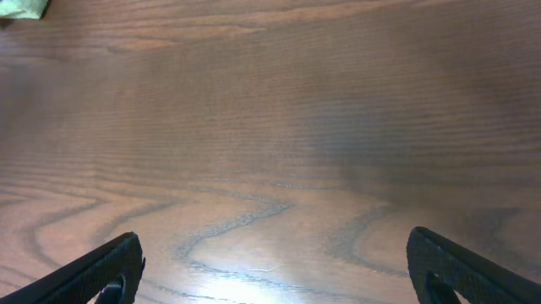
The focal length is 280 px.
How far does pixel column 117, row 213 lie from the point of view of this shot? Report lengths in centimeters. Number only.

27.4

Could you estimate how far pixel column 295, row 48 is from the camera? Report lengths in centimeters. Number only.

26.8

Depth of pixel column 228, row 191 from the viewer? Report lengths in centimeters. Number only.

24.8

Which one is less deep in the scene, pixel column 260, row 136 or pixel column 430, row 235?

pixel column 430, row 235

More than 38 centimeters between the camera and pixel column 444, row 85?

no

